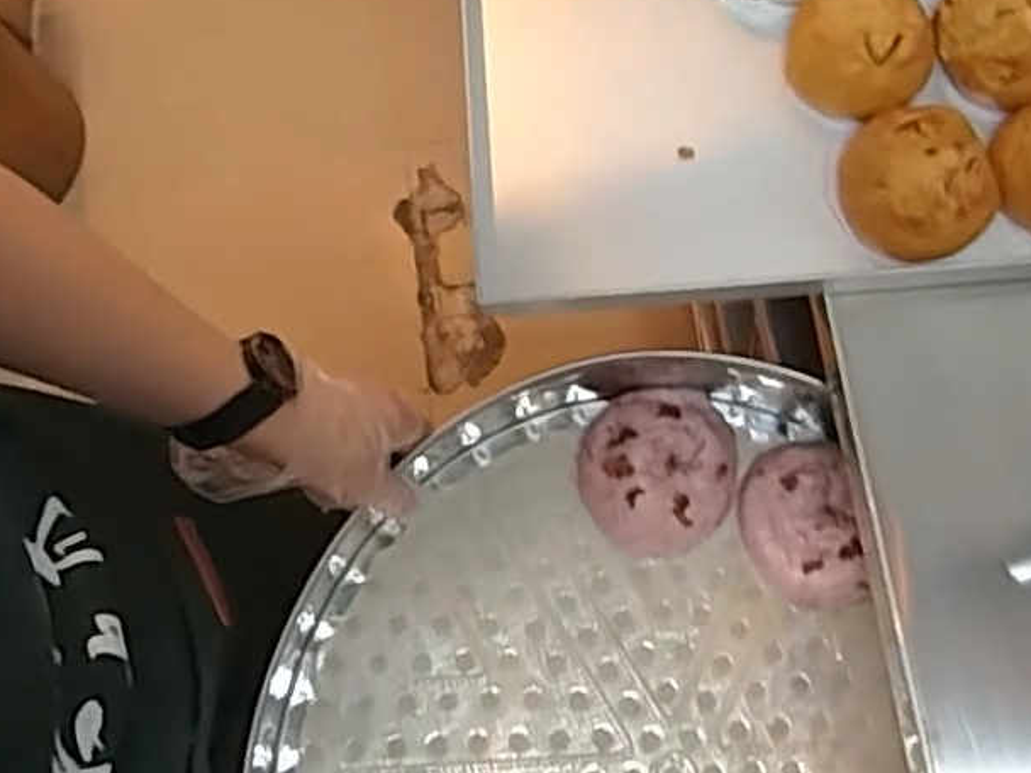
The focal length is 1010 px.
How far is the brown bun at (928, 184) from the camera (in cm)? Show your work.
Edges: (835, 183), (998, 184)
Real span ≈ 9.2 cm
Span in the image = sqrt((998 - 835)^2 + (184 - 183)^2) = 163 px
Depth = focal length * real span / span in the image = 1010 * 9.2 / 163 = 57.0 cm
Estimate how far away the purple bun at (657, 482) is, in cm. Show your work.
Edges: (657, 387), (657, 558)
Real span ≈ 11.6 cm
Span in the image = 558 - 387 = 171 px
Depth = focal length * real span / span in the image = 1010 * 11.6 / 171 = 68.5 cm
